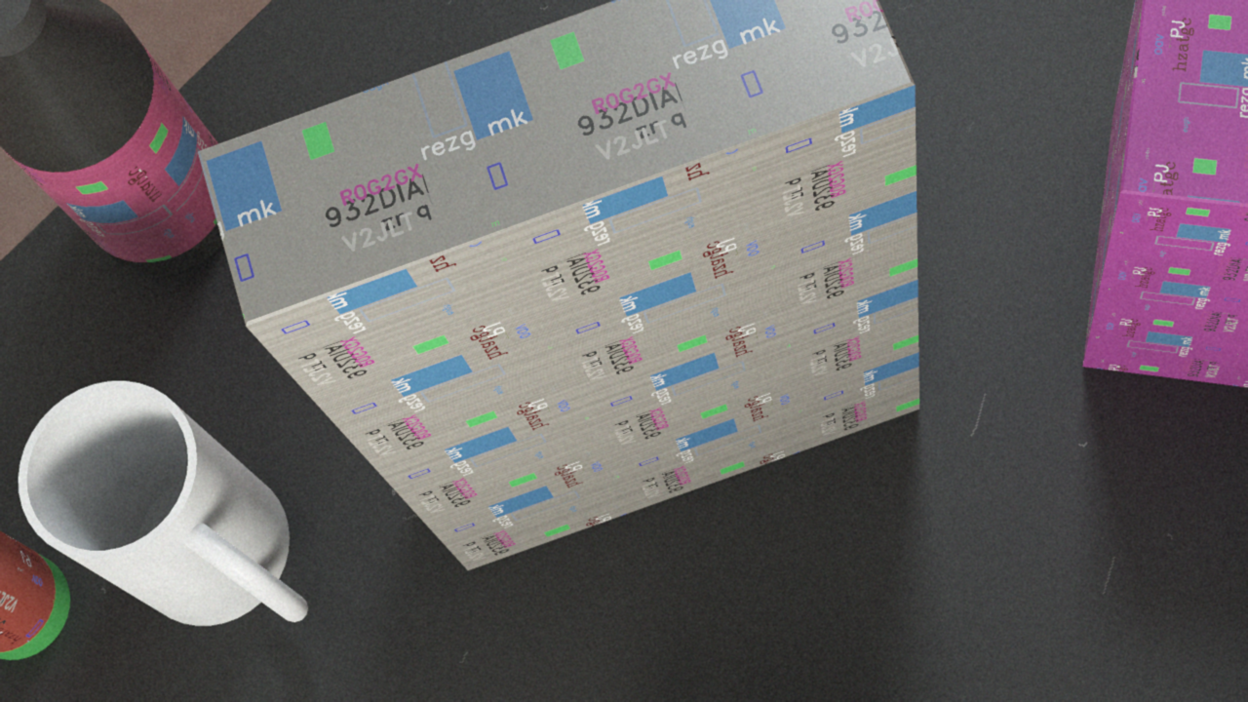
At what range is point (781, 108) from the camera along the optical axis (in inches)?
21.32

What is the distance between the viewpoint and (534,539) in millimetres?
796

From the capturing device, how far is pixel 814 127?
1.782ft

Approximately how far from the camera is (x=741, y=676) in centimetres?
77.7

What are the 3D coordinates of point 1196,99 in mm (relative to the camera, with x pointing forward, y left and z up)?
(647, -181, 79)

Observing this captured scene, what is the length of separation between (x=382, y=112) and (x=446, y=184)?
0.095 ft

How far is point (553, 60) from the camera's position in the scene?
0.556 meters

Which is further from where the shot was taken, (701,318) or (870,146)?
(701,318)

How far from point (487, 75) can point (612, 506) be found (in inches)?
10.63

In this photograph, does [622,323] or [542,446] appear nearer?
[622,323]

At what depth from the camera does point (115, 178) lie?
2.566ft

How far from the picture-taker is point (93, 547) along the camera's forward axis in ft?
2.529

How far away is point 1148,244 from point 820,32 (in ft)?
0.596

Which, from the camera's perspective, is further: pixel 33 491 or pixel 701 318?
pixel 33 491

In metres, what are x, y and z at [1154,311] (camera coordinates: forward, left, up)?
(0.729, -0.189, 0.014)

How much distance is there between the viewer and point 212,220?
85.0 centimetres

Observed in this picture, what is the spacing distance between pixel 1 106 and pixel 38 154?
22mm
